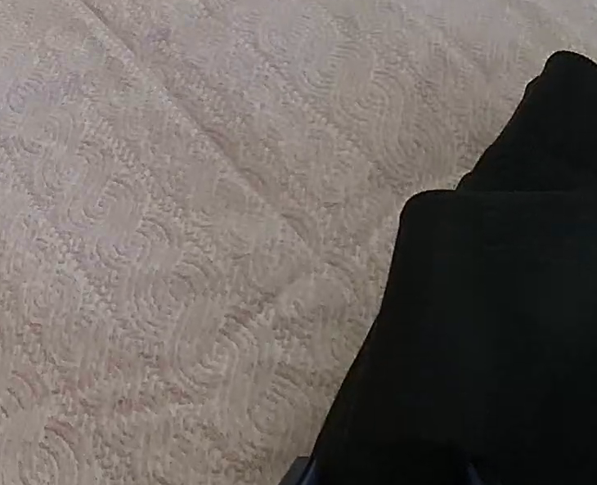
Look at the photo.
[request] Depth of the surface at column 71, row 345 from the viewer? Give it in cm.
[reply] 18.5
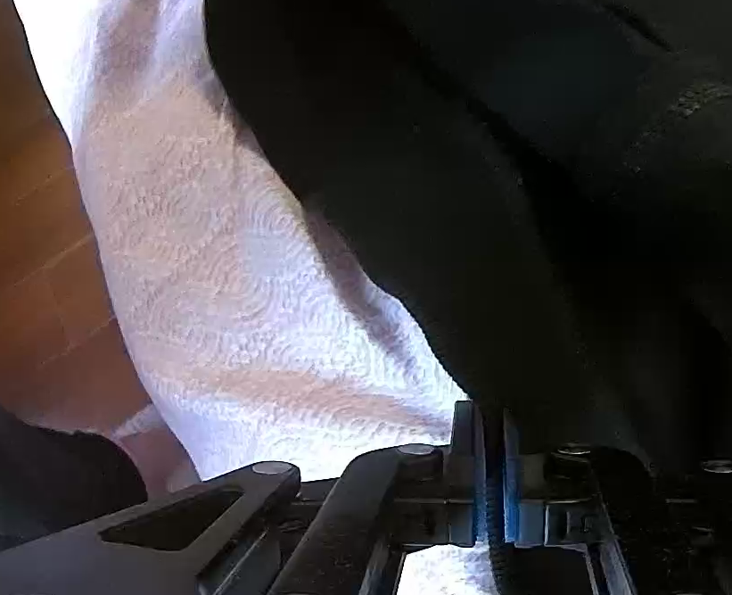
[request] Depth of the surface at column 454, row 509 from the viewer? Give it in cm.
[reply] 9.4
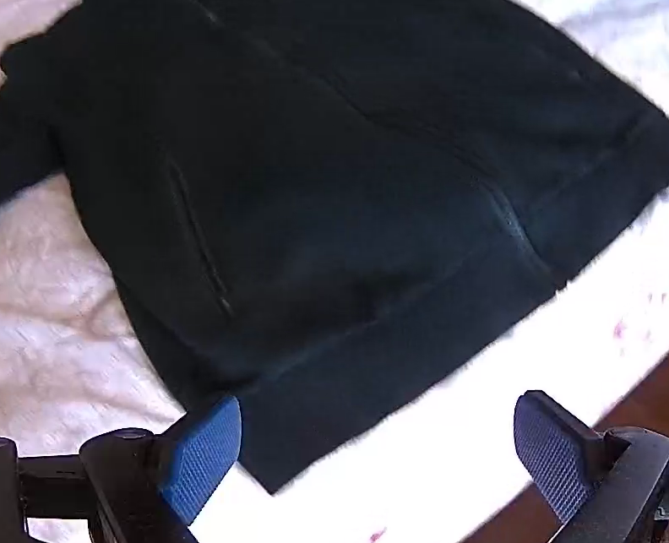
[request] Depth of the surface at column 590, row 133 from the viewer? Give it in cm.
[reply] 53.7
